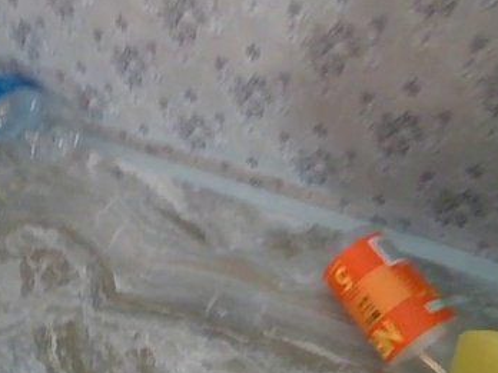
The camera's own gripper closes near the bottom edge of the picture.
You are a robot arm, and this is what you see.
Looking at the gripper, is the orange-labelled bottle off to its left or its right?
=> Right
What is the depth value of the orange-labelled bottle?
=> About 15.0 inches
